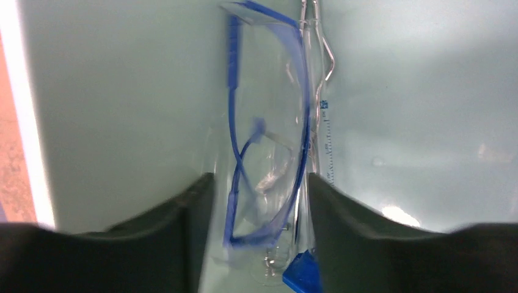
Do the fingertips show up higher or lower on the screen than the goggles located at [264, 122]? Lower.
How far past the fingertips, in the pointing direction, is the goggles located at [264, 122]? 47 mm.
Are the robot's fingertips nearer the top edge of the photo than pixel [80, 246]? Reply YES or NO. YES.
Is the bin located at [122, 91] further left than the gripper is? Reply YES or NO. YES.
